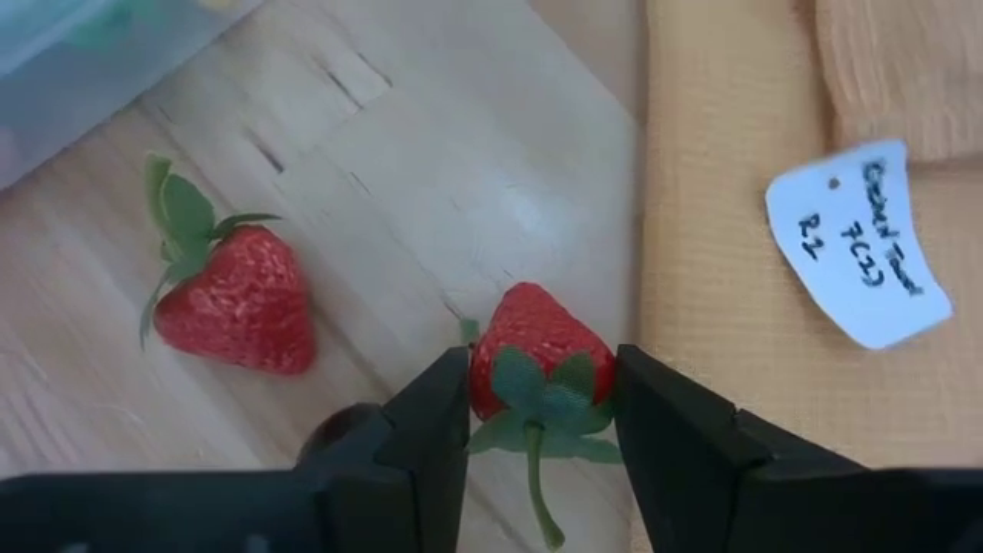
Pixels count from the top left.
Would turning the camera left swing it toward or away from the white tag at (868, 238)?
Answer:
away from
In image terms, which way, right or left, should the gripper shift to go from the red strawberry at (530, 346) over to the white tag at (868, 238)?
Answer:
right
